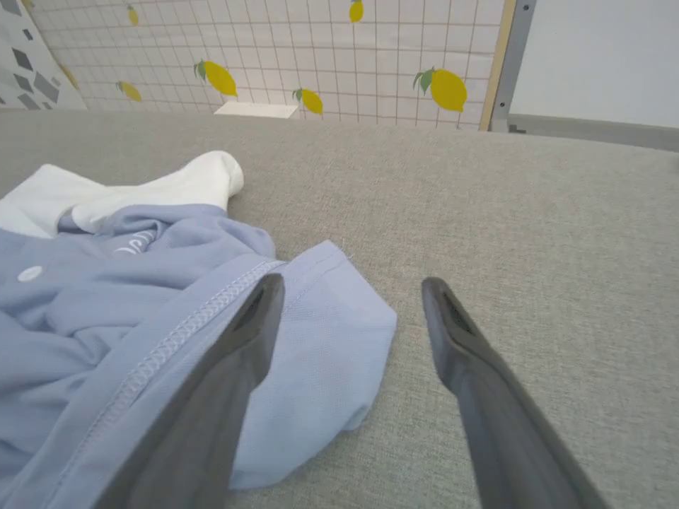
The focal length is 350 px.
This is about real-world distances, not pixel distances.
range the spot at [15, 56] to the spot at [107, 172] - 115.3cm.
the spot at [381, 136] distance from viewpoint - 31.9cm.
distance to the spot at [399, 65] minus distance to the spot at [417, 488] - 55.9cm.
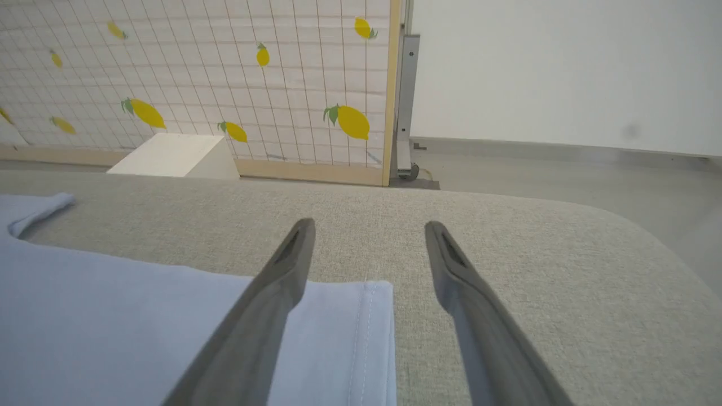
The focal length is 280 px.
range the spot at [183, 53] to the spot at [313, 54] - 29.7cm.
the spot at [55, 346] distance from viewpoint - 13.9cm.
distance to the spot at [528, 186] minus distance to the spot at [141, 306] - 60.1cm.
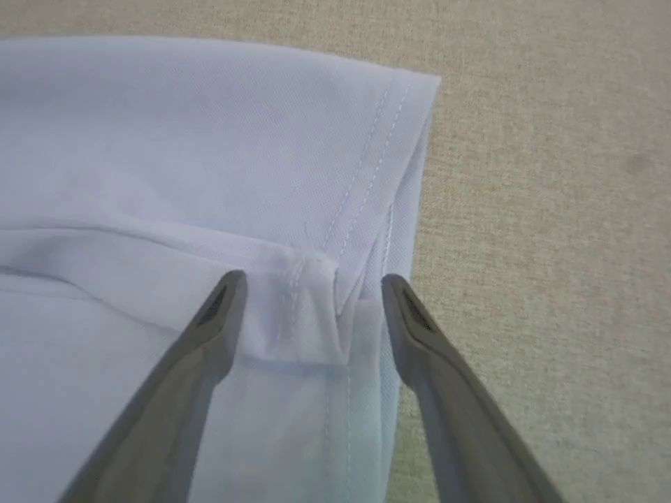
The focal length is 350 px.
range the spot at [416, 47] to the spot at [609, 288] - 12.7cm.
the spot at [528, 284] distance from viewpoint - 13.2cm.
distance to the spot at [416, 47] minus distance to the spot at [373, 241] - 3.0cm.
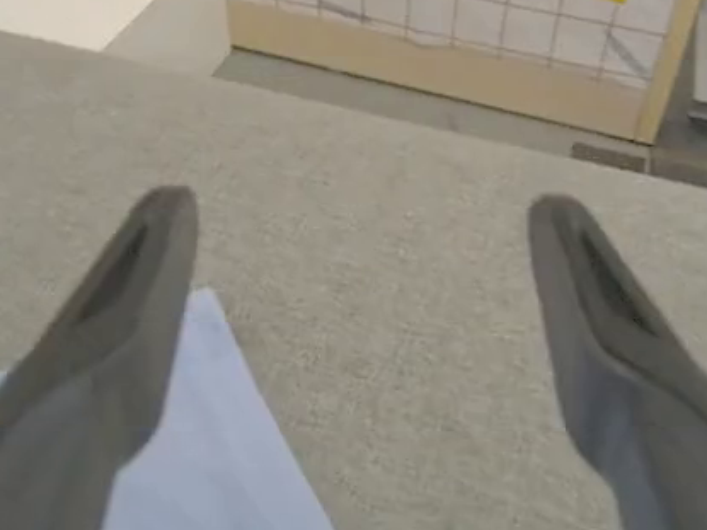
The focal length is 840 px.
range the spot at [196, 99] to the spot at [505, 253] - 12.8cm.
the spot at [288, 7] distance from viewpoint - 80.0cm.
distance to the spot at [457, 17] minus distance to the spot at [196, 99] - 43.5cm.
